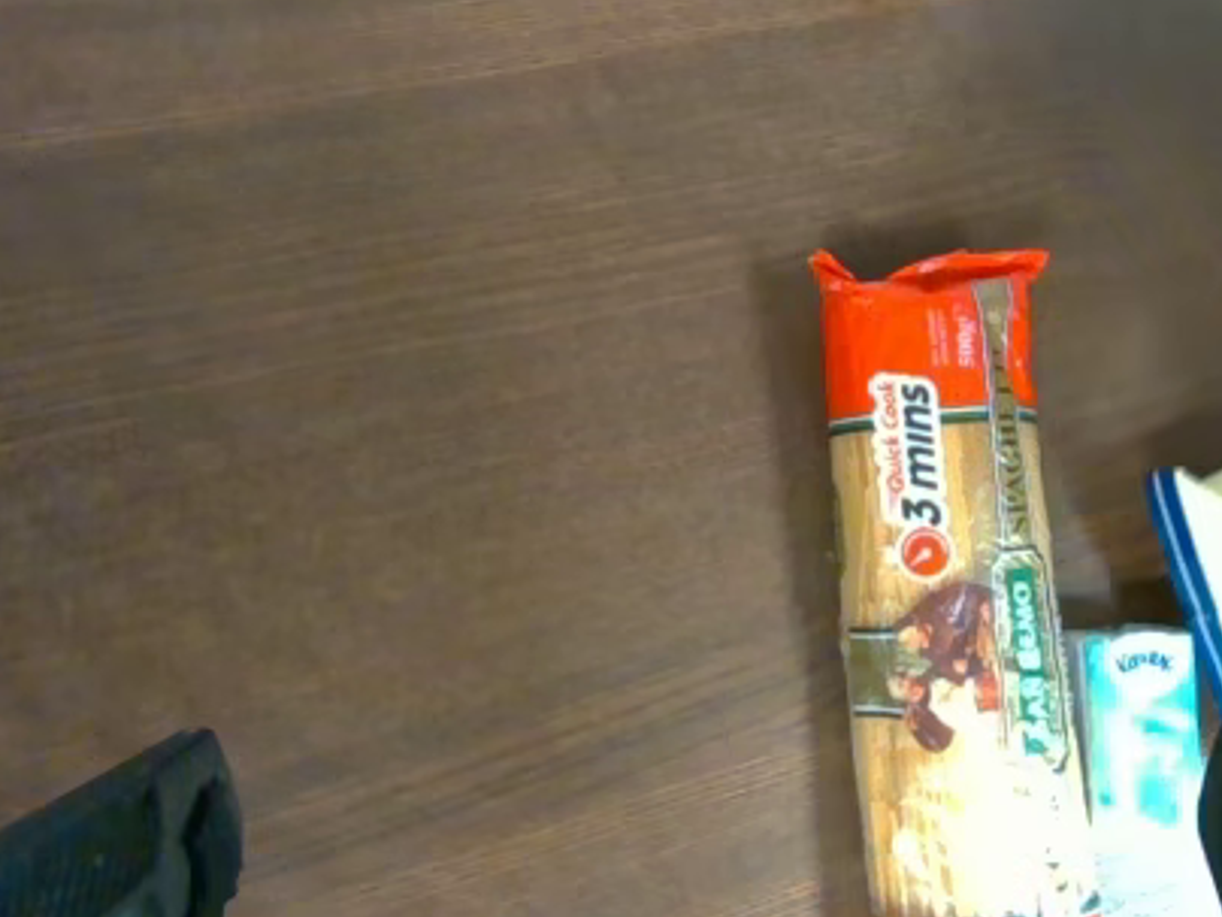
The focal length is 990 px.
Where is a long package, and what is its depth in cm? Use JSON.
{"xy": [954, 652], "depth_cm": 35.1}
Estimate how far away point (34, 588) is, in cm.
33.2
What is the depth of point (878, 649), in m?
0.357
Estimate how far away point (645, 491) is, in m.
0.377
